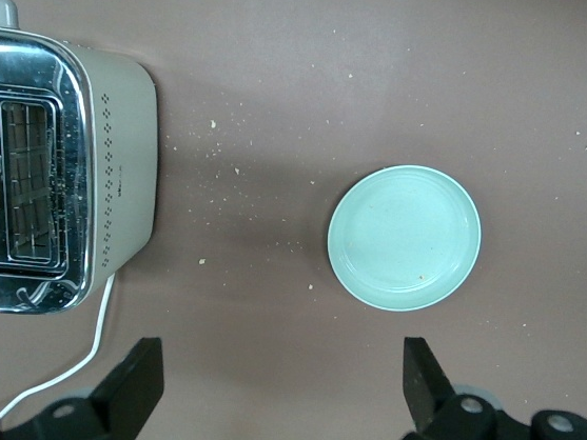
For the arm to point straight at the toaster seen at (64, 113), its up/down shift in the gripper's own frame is 4.4 in up.
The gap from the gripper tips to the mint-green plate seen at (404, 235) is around 15.8 in.
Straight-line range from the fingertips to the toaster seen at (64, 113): 11.0 in.
